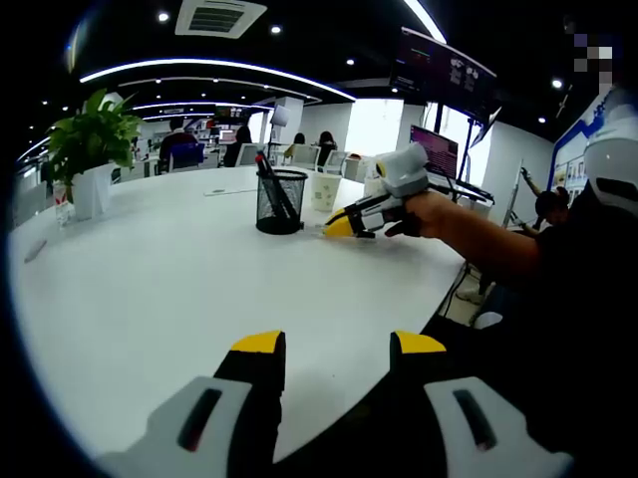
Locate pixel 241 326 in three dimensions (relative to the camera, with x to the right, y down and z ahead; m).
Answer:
(-0.081, 0.075, 0.165)

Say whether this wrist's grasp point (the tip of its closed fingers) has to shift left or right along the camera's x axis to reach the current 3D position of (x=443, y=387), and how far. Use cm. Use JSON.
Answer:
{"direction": "right", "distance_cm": 4.2}

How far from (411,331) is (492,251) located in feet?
0.666

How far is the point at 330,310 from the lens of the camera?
20.6cm

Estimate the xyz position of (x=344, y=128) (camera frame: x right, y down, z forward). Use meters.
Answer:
(0.345, -3.179, 5.319)

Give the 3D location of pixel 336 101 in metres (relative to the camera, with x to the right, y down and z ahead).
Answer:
(0.127, -4.157, 5.217)

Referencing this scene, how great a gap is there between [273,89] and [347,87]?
2.244 metres

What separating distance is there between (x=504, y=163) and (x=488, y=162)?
0.367 metres

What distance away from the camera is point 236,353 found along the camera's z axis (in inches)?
3.24

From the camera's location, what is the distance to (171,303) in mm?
163

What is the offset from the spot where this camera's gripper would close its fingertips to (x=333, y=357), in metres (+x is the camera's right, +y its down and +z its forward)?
(0.004, 0.043, 0.030)

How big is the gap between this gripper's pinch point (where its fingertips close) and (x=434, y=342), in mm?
64

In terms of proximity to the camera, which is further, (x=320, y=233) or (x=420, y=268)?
(x=320, y=233)

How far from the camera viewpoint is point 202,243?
28.0 cm

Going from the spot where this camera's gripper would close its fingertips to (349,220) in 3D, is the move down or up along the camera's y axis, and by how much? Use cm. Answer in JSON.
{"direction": "up", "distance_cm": 8.3}

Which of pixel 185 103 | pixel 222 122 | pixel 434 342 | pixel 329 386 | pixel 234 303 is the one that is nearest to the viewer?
pixel 434 342

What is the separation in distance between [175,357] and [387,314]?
0.682 ft

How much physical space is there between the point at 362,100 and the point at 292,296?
20.313 ft

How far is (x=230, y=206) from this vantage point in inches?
17.57

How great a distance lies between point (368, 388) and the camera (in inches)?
5.08

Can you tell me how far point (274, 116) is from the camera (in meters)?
3.021

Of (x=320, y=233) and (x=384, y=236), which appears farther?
(x=384, y=236)

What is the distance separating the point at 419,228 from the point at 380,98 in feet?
18.658

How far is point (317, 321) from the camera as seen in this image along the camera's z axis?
190 mm

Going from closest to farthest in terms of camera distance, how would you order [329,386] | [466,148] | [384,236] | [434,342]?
[434,342]
[329,386]
[384,236]
[466,148]

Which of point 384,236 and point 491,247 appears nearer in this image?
point 491,247

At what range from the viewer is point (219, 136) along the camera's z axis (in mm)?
2886
